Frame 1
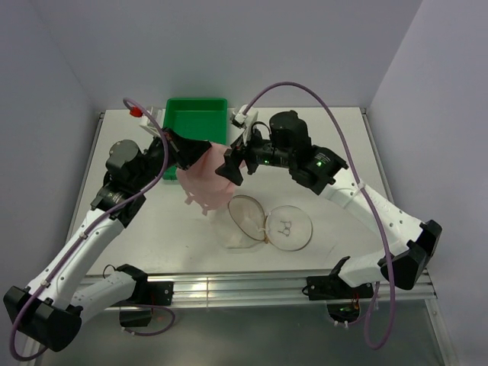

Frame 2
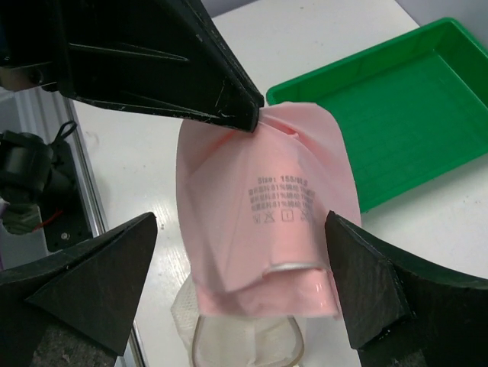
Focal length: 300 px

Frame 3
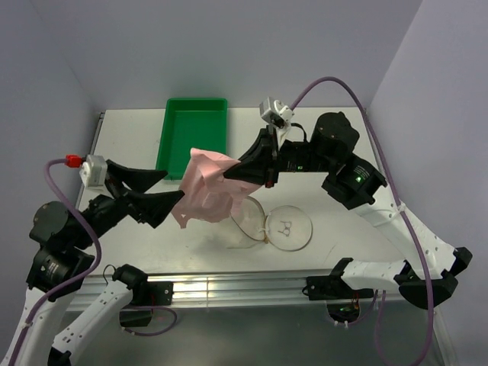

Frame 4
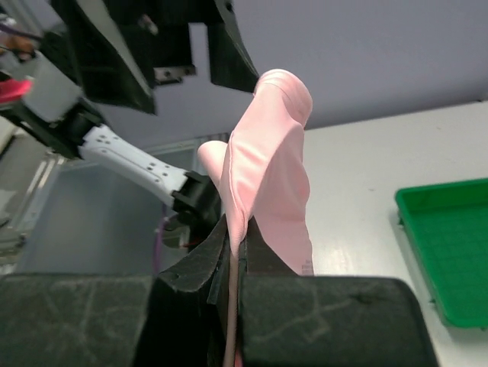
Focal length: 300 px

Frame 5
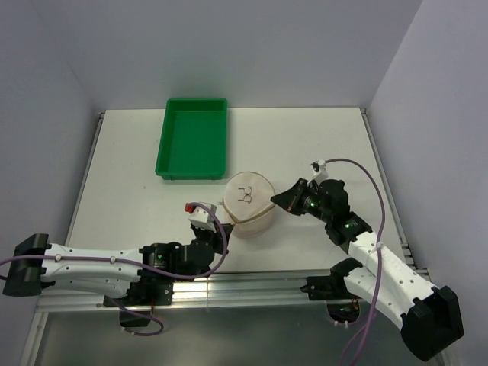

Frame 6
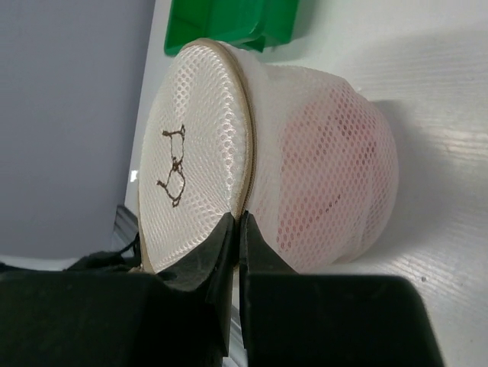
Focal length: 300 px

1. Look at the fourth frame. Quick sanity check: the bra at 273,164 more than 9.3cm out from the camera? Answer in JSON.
{"estimate": true}
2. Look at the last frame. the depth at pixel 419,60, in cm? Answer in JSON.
{"estimate_cm": 23.8}
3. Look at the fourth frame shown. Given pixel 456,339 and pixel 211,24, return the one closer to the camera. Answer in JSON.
{"estimate": "pixel 211,24"}
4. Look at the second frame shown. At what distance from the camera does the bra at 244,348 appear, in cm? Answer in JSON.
{"estimate_cm": 41.5}
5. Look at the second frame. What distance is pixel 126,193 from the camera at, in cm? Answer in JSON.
{"estimate_cm": 51.4}
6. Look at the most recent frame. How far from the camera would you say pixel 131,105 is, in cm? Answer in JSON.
{"estimate_cm": 76.9}
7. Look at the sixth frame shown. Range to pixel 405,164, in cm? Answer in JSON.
{"estimate_cm": 24.1}
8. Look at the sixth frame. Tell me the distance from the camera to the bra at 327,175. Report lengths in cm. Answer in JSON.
{"estimate_cm": 17.4}
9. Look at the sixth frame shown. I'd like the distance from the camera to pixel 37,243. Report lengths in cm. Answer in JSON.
{"estimate_cm": 69.9}
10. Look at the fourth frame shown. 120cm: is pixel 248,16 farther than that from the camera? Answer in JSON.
{"estimate": false}
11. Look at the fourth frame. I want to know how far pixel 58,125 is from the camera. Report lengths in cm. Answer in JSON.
{"estimate_cm": 51.0}
